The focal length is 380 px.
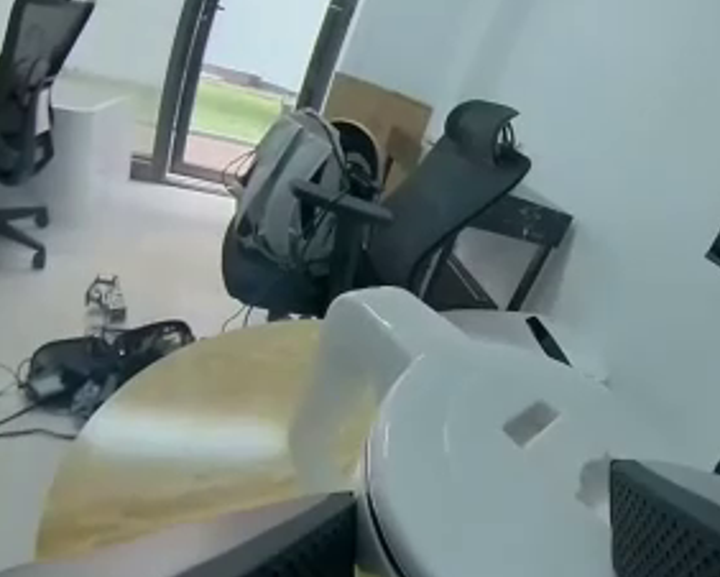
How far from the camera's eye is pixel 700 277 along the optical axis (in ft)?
2.465

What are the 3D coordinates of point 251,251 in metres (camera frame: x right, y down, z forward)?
(-0.282, -0.094, 1.025)

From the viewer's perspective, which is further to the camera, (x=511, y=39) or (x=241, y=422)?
(x=511, y=39)

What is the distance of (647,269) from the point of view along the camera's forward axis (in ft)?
3.009

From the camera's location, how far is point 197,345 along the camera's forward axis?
433 mm

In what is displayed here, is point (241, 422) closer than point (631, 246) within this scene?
Yes

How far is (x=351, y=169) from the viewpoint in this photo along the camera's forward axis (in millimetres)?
940

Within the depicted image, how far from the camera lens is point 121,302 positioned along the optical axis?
1.344m

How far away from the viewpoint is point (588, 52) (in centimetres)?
119.4

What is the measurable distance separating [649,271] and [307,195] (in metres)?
0.959

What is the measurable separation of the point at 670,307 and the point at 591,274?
32.1 centimetres

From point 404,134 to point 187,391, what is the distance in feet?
5.310

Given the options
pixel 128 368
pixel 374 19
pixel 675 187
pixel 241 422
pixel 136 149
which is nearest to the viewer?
pixel 241 422

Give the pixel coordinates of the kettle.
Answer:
(501,506)

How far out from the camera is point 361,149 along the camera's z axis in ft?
3.303

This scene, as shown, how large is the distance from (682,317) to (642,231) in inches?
12.09

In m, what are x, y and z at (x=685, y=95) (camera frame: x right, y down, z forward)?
(0.935, -0.599, 0.805)

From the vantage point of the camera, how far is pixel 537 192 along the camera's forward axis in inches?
55.90
